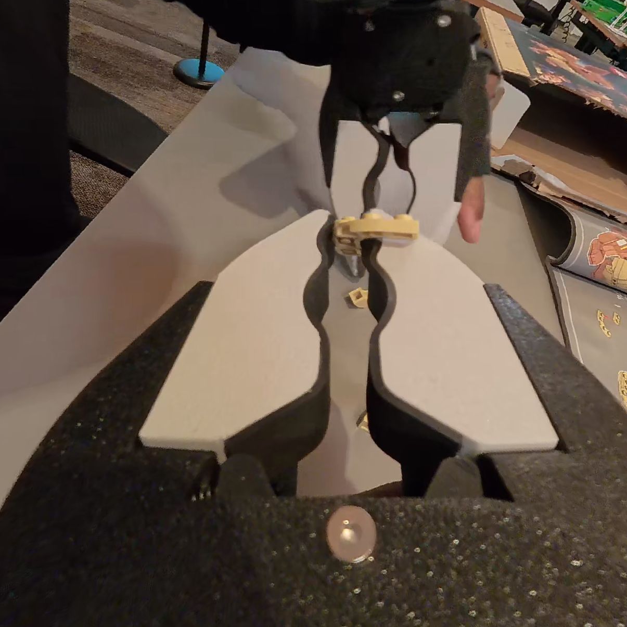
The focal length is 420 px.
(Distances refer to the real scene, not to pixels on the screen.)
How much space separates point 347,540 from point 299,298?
0.153ft

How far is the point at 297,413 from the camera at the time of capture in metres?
0.073

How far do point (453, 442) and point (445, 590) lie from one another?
0.069ft

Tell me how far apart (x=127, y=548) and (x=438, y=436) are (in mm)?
43

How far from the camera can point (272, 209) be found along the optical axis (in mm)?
277

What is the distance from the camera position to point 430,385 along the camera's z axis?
0.074m

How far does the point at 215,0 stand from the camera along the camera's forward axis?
294mm

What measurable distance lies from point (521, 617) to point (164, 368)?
0.061 metres

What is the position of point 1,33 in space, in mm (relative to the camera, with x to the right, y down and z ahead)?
(-147, -135, 193)

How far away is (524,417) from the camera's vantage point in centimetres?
6.8

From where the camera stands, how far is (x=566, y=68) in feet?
1.465

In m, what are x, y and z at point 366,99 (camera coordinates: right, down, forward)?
(0.030, -0.119, 0.213)

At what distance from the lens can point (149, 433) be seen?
0.231ft

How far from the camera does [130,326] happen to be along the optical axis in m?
0.207

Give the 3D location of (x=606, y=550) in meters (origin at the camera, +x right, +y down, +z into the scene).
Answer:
(0.037, 0.029, 0.055)

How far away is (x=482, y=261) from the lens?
30.7 centimetres
